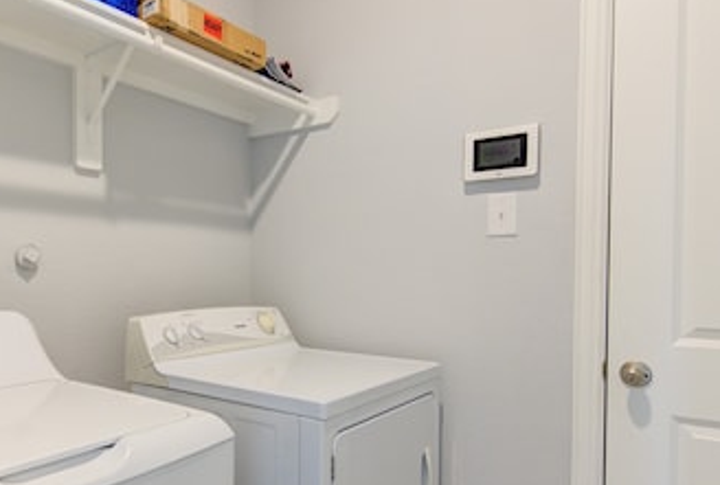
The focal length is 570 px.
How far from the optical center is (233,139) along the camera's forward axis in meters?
2.11

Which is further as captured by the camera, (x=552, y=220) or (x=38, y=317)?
(x=552, y=220)

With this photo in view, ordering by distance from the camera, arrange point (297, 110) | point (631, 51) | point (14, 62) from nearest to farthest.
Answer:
point (14, 62) → point (631, 51) → point (297, 110)

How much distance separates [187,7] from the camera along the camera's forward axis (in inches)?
57.5

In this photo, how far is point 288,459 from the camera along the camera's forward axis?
3.92 feet

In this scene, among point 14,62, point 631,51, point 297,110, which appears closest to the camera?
point 14,62

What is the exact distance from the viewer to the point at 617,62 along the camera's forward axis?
167 cm

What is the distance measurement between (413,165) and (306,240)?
456mm

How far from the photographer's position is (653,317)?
1.60 meters

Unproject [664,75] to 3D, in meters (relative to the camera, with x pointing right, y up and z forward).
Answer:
(0.70, 0.40, 1.61)

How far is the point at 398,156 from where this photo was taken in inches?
75.4

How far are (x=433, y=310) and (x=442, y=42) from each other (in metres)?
0.82

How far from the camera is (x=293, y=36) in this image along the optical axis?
2.15 meters

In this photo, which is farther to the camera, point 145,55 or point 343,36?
point 343,36

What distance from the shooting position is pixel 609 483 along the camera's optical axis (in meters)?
1.62

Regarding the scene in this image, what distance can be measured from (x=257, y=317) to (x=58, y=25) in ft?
3.47

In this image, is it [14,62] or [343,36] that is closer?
[14,62]

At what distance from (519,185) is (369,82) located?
0.60 meters

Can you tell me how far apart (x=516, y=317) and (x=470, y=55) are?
2.55ft

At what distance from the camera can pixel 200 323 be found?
5.41ft

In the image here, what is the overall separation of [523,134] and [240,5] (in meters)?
1.19

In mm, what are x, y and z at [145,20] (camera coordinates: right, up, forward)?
(-555, 565, 1409)

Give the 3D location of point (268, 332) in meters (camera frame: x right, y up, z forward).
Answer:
(-0.32, -0.31, 1.90)
